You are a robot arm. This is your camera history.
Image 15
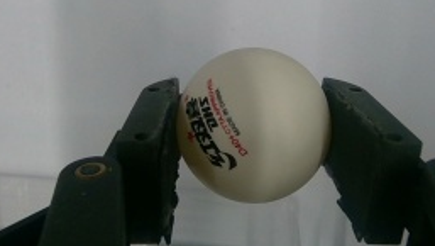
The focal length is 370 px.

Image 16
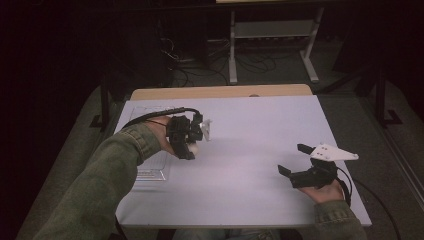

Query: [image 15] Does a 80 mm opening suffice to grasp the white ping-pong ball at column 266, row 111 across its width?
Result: yes
